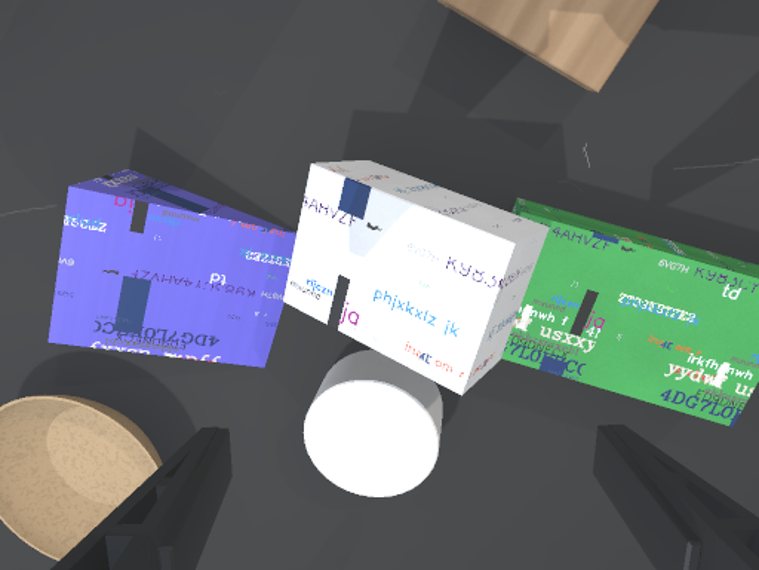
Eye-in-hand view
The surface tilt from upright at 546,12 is 90°.
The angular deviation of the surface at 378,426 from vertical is 90°.
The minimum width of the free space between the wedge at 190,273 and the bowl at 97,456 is 3.3 centimetres.
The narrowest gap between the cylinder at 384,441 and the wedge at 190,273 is 2.6 centimetres.
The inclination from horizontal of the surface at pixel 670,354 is 0°.
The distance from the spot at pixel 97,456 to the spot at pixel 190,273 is 12.5 centimetres.
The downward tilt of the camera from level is 68°.
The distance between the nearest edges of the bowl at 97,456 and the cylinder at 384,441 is 7.0 centimetres.
